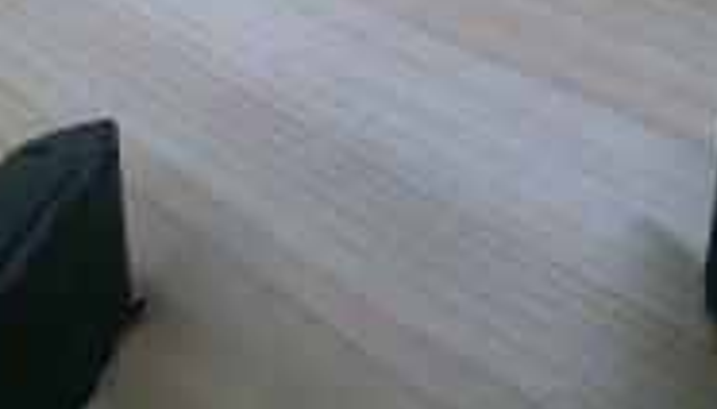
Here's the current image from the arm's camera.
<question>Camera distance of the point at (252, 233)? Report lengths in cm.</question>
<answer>11 cm</answer>
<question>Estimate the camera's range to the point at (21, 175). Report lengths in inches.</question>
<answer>3 in</answer>
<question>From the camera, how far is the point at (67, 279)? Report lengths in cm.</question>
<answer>7 cm</answer>
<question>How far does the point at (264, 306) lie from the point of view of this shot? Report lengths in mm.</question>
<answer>109 mm</answer>
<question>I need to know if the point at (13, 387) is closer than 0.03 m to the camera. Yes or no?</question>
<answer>no</answer>
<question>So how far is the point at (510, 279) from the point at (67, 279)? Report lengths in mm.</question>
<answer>58 mm</answer>
